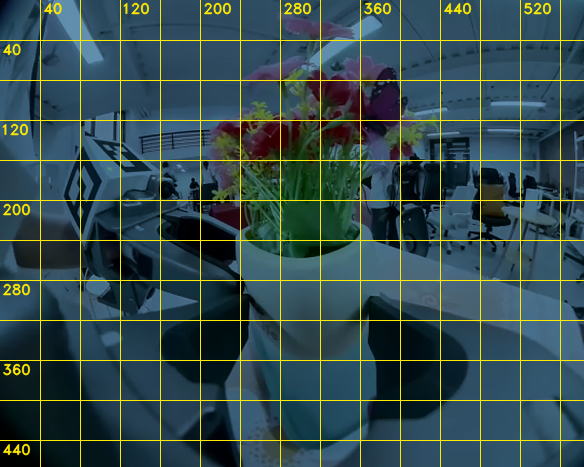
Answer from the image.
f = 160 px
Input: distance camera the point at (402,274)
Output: 1.1 ft
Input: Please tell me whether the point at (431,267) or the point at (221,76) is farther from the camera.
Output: the point at (221,76)
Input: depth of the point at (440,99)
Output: 5.8 ft
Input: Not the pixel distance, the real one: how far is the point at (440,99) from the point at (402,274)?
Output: 13.1 ft
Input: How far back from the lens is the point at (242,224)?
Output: 5.5 ft
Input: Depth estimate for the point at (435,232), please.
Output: 6.2 ft
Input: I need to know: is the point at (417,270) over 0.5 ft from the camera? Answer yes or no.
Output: yes
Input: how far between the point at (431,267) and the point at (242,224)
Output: 5.3 ft
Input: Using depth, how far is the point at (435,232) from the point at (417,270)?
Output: 7.8 ft
